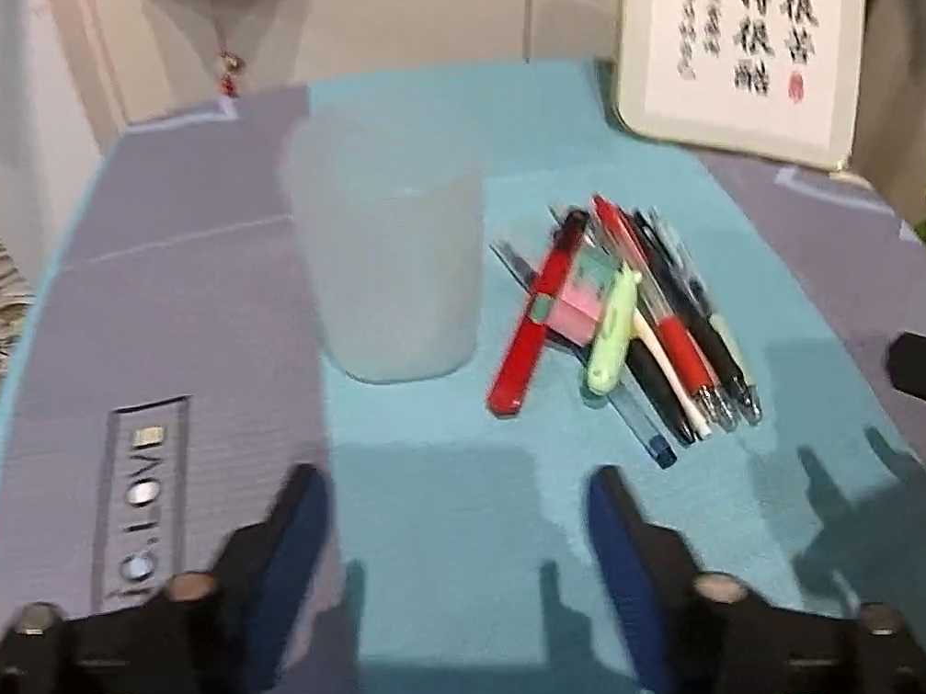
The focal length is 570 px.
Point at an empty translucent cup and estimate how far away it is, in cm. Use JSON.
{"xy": [390, 257], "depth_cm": 18.2}
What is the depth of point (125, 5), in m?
0.490
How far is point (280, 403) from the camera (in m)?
0.229
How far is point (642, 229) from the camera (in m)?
0.285
